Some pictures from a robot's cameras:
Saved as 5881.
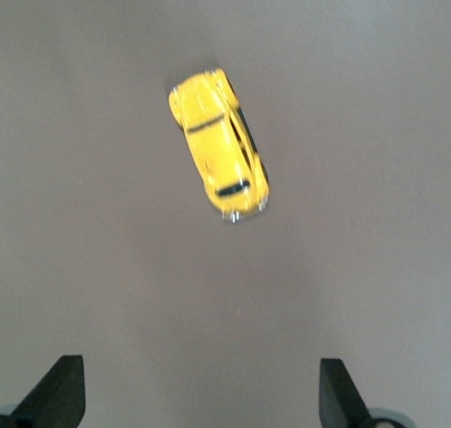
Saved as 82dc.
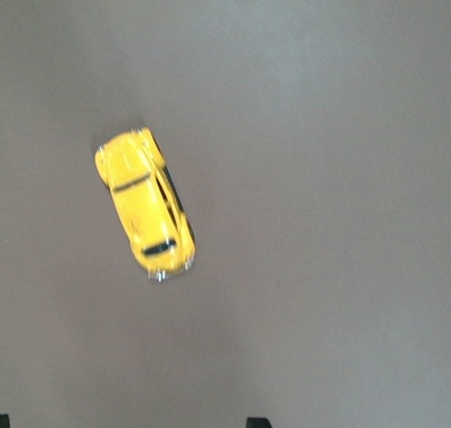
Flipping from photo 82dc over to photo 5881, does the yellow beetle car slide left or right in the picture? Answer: right
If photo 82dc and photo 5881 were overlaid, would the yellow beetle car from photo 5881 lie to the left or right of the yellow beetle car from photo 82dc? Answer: right
